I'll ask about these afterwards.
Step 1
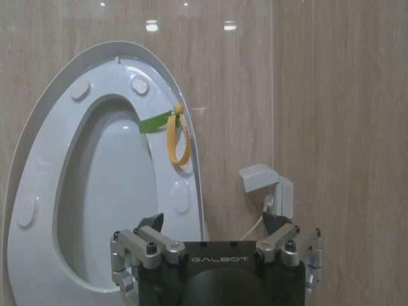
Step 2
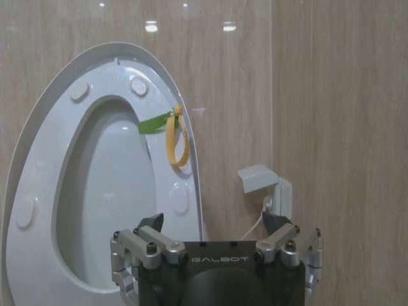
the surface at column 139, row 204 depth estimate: 18.2 in.
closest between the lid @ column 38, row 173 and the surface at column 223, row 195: The lid @ column 38, row 173.
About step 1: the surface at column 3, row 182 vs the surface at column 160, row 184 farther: The surface at column 3, row 182.
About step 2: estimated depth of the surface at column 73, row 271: 16.5 in.
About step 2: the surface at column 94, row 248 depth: 17.6 in.
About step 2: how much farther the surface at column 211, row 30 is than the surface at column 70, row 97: 10.3 in.
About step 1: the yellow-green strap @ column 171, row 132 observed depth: 15.0 in.
